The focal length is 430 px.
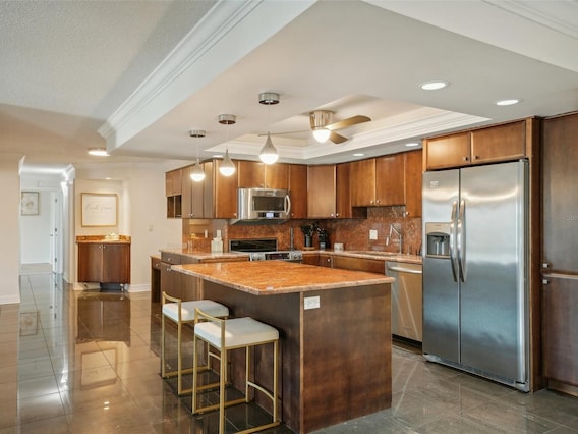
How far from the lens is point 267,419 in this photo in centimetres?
287

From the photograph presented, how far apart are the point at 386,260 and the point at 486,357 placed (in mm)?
1481

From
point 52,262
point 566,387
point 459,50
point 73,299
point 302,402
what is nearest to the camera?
point 459,50

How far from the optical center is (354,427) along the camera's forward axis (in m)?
2.78

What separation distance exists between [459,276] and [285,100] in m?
2.19

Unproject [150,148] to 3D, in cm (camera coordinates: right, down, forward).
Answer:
(-150, -74, 464)

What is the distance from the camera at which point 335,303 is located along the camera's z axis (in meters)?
2.85

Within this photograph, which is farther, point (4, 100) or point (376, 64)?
point (4, 100)

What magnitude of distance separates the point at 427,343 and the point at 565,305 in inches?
47.1

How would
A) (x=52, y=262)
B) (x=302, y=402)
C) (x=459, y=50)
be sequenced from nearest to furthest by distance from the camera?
(x=459, y=50)
(x=302, y=402)
(x=52, y=262)

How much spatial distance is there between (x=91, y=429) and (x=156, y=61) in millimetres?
2384

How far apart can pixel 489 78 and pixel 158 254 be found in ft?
21.6

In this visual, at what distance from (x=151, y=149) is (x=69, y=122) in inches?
33.2

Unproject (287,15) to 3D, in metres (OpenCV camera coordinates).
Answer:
(-0.01, -0.79, 1.71)

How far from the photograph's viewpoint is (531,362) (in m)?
3.41

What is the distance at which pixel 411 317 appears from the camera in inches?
179

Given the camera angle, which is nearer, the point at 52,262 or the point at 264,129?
the point at 264,129

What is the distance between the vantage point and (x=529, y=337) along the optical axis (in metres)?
3.42

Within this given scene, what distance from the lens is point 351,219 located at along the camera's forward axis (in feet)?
20.7

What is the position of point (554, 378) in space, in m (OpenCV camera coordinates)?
(2.04, 1.24, 3.40)

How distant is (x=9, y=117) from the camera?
13.8 ft

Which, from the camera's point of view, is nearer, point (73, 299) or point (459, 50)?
point (459, 50)

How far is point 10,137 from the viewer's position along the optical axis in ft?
16.9
